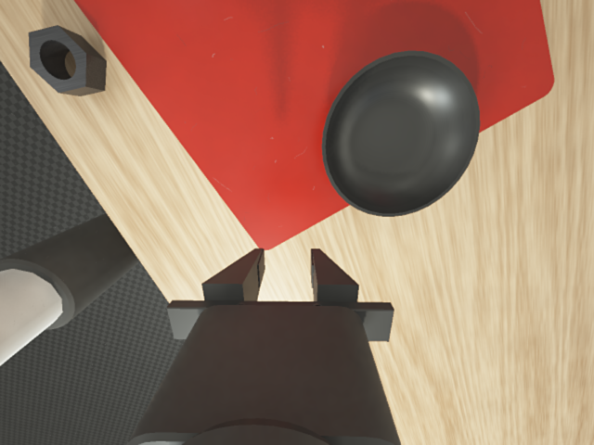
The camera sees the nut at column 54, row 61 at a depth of 18.3 centimeters.
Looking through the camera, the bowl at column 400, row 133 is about 20.8 centimeters away.
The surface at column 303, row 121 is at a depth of 20.7 centimeters.
